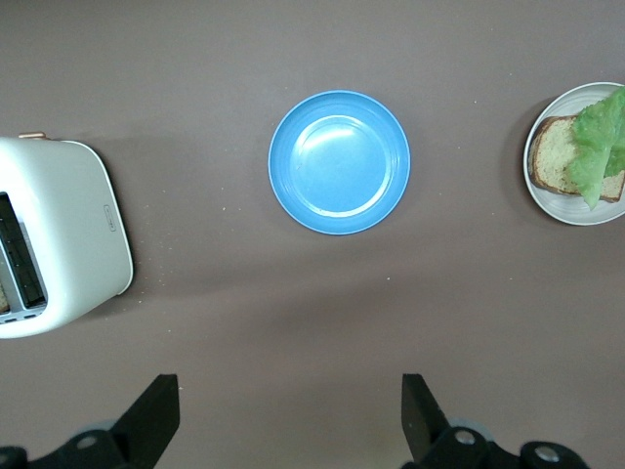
If the toaster must end up exactly halfway across the photo, which way does it travel, right or left?
right
Would pulling the toaster to the left bring it closer to the centre of the photo?
no
